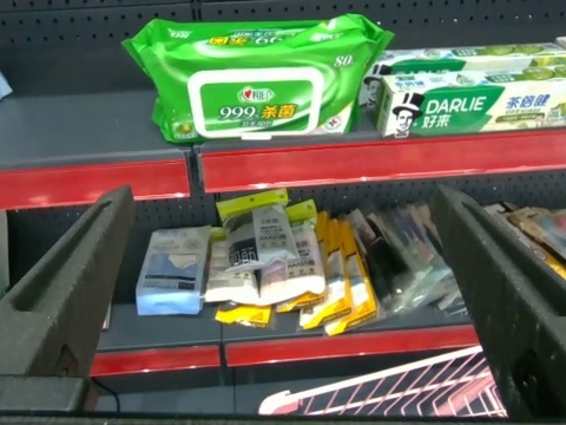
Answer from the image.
Prompt: Given the green wipes pack located at 258,77 and pixel 12,115, return the one closer to the camera.
Response: The green wipes pack located at 258,77

Prompt: Given the shelf located at 348,165 and pixel 235,272, return the one closer to the camera.
Response: The shelf located at 348,165

Prompt: Camera-to-pixel 218,150 range in centimeters? No need to be exact.
Response: Around 37 centimeters

Prompt: Is it pixel 56,146 or pixel 262,227 that's farther from the camera?
Response: Pixel 262,227

